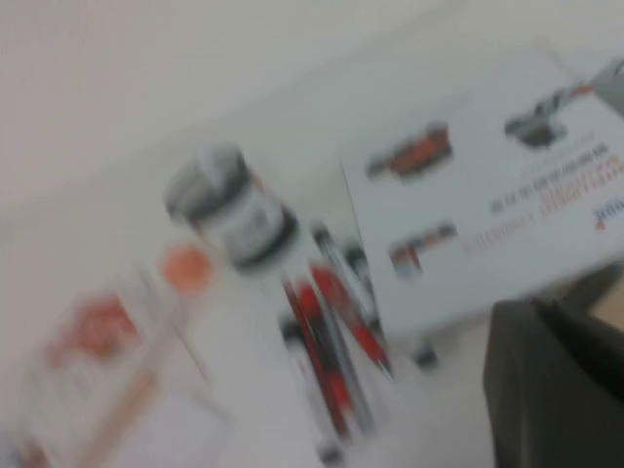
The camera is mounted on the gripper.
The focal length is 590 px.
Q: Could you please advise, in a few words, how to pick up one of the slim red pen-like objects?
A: Grip it gently around its middle
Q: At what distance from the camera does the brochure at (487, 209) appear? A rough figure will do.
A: about 463 mm
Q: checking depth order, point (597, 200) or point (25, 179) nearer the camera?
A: point (597, 200)
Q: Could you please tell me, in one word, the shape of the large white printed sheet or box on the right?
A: Rectangular
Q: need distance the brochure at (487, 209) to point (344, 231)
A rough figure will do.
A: about 144 mm
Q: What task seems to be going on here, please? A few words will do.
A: Sorting or picking up tabletop items
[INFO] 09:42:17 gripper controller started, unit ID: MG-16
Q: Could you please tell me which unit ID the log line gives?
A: The unit ID in the log line is MG-16.
